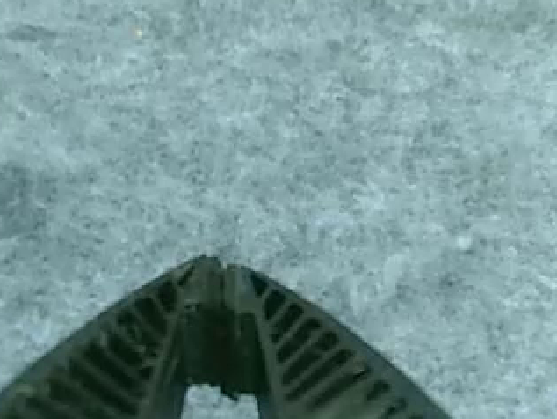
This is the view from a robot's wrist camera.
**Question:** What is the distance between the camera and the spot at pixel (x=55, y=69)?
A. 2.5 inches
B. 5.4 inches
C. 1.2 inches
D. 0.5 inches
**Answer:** B. 5.4 inches

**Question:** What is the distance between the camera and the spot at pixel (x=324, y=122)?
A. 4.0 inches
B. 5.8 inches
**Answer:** B. 5.8 inches

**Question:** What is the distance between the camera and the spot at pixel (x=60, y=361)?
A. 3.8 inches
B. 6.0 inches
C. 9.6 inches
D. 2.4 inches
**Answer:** A. 3.8 inches

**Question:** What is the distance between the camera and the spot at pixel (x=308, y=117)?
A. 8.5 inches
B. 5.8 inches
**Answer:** B. 5.8 inches

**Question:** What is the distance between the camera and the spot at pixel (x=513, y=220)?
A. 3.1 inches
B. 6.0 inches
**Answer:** B. 6.0 inches

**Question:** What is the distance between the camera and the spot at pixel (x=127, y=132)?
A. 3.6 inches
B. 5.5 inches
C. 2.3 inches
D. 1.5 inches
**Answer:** B. 5.5 inches

